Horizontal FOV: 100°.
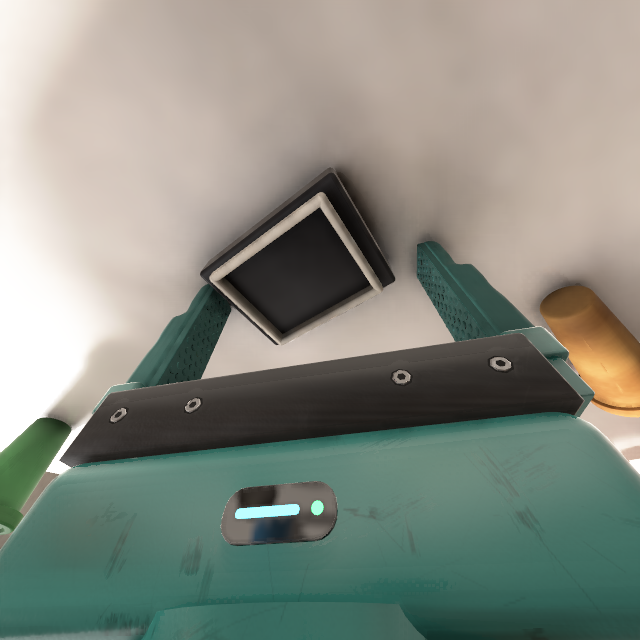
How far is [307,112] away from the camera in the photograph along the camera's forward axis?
0.345ft

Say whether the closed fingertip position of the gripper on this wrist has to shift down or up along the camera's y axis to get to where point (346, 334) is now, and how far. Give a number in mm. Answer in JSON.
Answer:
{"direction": "down", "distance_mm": 33}

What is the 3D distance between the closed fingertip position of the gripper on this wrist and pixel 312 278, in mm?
19

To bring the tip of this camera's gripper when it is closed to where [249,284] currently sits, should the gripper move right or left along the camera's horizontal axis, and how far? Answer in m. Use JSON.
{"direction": "left", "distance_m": 0.034}

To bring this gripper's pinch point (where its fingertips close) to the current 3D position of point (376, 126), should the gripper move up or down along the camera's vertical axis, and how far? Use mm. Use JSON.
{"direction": "up", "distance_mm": 55}

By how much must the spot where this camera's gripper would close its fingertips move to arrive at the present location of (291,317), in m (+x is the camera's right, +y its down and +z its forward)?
(-0.014, 0.022, -0.003)

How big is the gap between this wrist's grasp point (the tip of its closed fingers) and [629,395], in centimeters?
19.7

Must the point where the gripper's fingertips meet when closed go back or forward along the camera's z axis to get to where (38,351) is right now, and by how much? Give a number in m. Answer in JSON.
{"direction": "forward", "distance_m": 0.035}

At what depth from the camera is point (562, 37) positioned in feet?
0.304

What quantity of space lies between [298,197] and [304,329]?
65 millimetres

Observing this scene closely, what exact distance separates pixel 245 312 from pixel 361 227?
0.070 meters

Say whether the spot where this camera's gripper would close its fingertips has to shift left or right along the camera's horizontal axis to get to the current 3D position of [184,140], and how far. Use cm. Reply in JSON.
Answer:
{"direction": "left", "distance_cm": 5.4}

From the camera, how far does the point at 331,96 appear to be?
102 mm

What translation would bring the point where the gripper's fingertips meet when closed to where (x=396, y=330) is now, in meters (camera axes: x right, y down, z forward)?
(0.052, 0.030, 0.024)

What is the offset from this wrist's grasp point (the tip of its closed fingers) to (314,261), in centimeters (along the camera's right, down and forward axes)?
(-0.1, -0.5, -2.4)

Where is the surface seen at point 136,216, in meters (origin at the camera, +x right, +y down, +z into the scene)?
(-0.089, -0.050, 0.129)

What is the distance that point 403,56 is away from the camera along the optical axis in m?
0.095

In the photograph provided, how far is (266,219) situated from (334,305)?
5.4 centimetres

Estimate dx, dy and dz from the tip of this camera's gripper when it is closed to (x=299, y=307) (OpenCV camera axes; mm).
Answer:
(-9, 16, -8)

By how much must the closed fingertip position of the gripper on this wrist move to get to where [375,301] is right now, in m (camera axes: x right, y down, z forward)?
(0.035, 0.012, 0.009)
